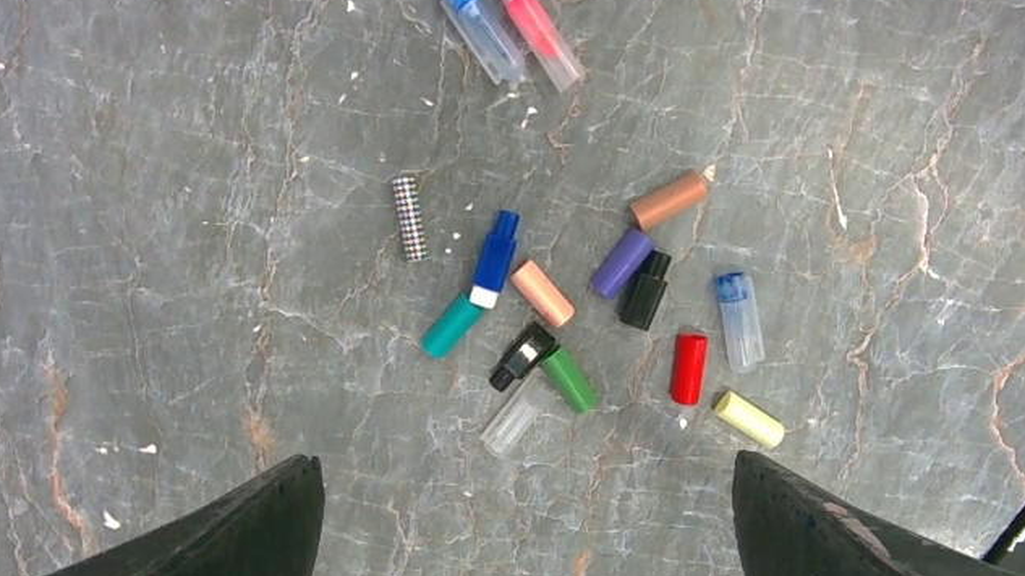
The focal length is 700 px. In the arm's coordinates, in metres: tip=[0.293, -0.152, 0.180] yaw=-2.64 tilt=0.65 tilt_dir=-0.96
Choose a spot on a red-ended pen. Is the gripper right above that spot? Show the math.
Red-ended pen: at (564, 62)
Going straight down, the gripper lands at: (561, 330)
Offset right in the picture ≈ 0.002 m
Offset up in the picture ≈ 0.110 m
Picture right, in the arm's axes = (cos(yaw), sin(yaw)) = (cos(-2.64), sin(-2.64)) = (-0.877, -0.481)
Picture up, in the arm's axes = (-sin(yaw), cos(yaw)) = (0.481, -0.877)
Move = offset right · picture right + offset up · picture up = 0.002 · (-0.877, -0.481) + 0.110 · (0.481, -0.877) = (0.051, -0.097) m
Target = tip + move = (0.293, -0.152) + (0.051, -0.097) = (0.344, -0.249) m
Length of the move = √(0.051² + (-0.097)²) = 0.110 m
Lined up (within 0.02 m)? 0.110 ≥ 0.02, so no
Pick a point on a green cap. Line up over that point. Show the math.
Green cap: at (567, 377)
Going straight down, the gripper lands at: (561, 330)
Offset right in the picture ≈ 0.003 m
Offset up in the picture ≈ -0.019 m
Picture right, in the arm's axes = (cos(yaw), sin(yaw)) = (cos(-2.64), sin(-2.64)) = (-0.877, -0.481)
Picture up, in the arm's axes = (-sin(yaw), cos(yaw)) = (0.481, -0.877)
Move = offset right · picture right + offset up · picture up = 0.003 · (-0.877, -0.481) + (-0.019) · (0.481, -0.877) = (-0.012, 0.015) m
Target = tip + move = (0.293, -0.152) + (-0.012, 0.015) = (0.281, -0.137) m
Length of the move = √((-0.012)² + 0.015²) = 0.019 m
Lined up before moving (within 0.02 m)? 0.019 < 0.02, so yes
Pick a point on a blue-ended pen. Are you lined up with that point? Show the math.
Blue-ended pen: at (501, 70)
Going straight down, the gripper lands at: (561, 330)
Offset right in the picture ≈ -0.023 m
Offset up in the picture ≈ 0.107 m
Picture right, in the arm's axes = (cos(yaw), sin(yaw)) = (cos(-2.64), sin(-2.64)) = (-0.877, -0.481)
Picture up, in the arm's axes = (-sin(yaw), cos(yaw)) = (0.481, -0.877)
Move = offset right · picture right + offset up · picture up = -0.023 · (-0.877, -0.481) + 0.107 · (0.481, -0.877) = (0.072, -0.083) m
Target = tip + move = (0.293, -0.152) + (0.072, -0.083) = (0.365, -0.235) m
Length of the move = √(0.072² + (-0.083)²) = 0.110 m
Lined up (within 0.02 m)? 0.110 ≥ 0.02, so no
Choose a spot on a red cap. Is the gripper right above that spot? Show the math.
Red cap: at (692, 343)
Going straight down, the gripper lands at: (561, 330)
Offset right in the picture ≈ 0.057 m
Offset up in the picture ≈ -0.004 m
Picture right, in the arm's axes = (cos(yaw), sin(yaw)) = (cos(-2.64), sin(-2.64)) = (-0.877, -0.481)
Picture up, in the arm's axes = (-sin(yaw), cos(yaw)) = (0.481, -0.877)
Move = offset right · picture right + offset up · picture up = 0.057 · (-0.877, -0.481) + (-0.004) · (0.481, -0.877) = (-0.052, -0.024) m
Target = tip + move = (0.293, -0.152) + (-0.052, -0.024) = (0.241, -0.176) m
Length of the move = √((-0.052)² + (-0.024)²) = 0.057 m
Lined up (within 0.02 m)? 0.057 ≥ 0.02, so no
